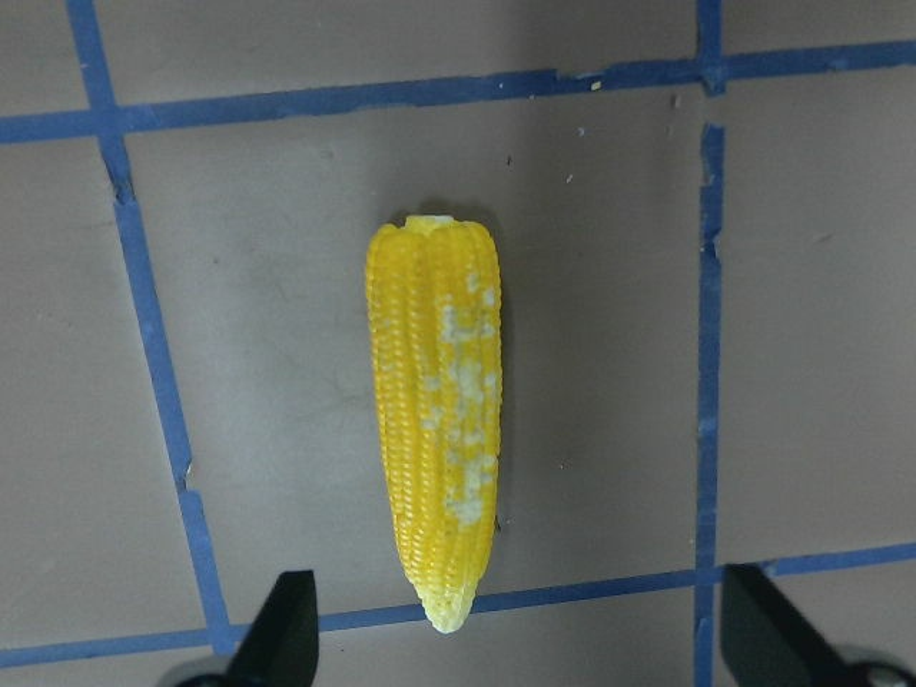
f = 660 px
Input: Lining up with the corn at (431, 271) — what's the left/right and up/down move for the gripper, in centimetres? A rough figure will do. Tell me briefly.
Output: I'd say 2 cm left and 8 cm up.
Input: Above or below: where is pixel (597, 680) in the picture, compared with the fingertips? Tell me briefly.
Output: In the picture, pixel (597, 680) is below the fingertips.
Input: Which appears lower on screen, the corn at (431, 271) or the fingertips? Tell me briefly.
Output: The fingertips are lower in the image.
